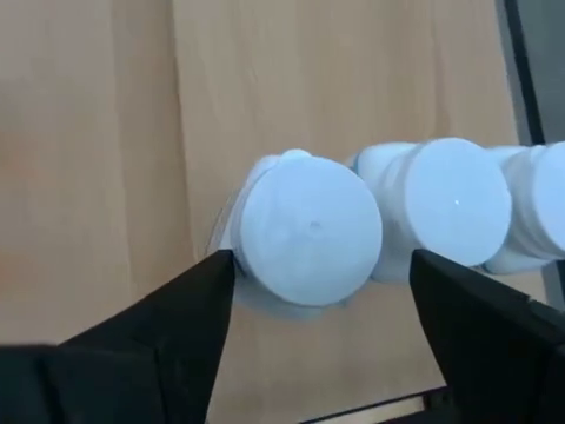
Operator: Starting at the round cap at (310,223) in the picture, which direction, left or right, leads horizontally to the white bottle at (563,183)?
Robot: right
Operator: Which direction, left or right in the image, do you nudge the round cap at (310,223) to move it nearer the white bottle at (563,183)?
Robot: right
